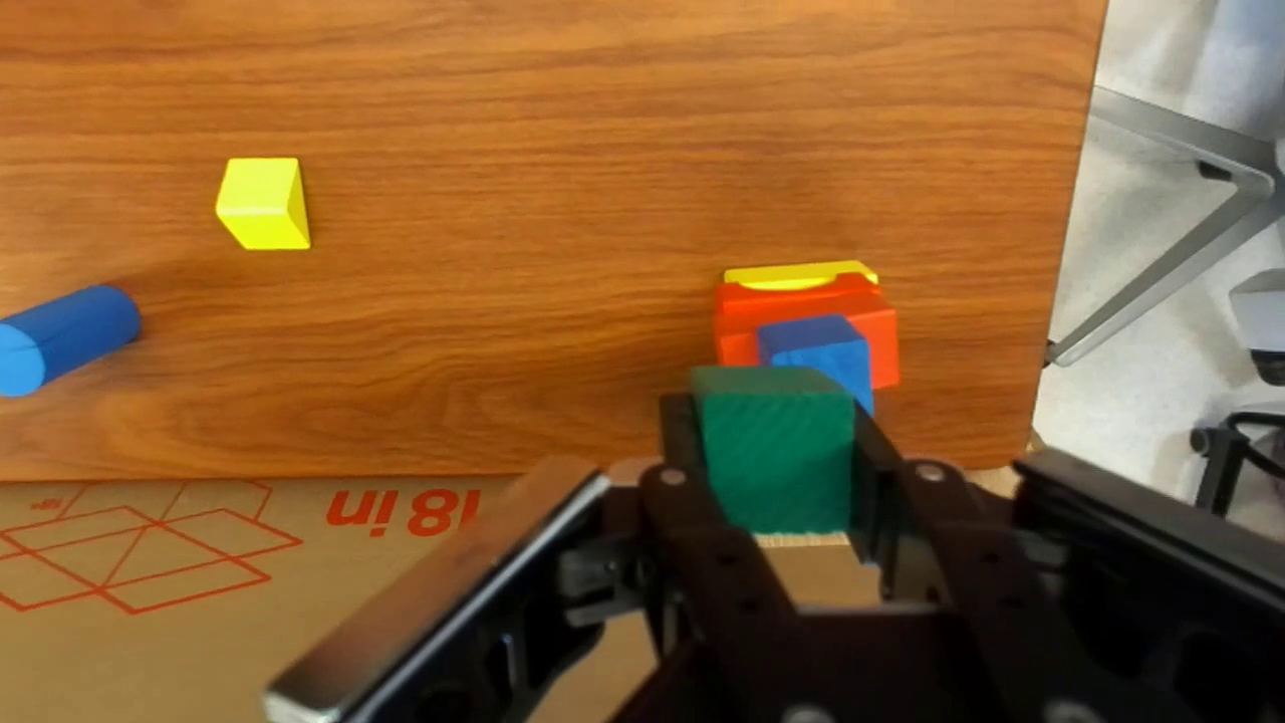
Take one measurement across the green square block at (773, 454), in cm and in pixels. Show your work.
Actual size ≈ 3.8 cm
Edges: (773, 368), (773, 532)
Apparent size = 532 − 368 = 164 px
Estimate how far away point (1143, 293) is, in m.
1.054
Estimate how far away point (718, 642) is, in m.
0.082
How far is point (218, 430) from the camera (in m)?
0.377
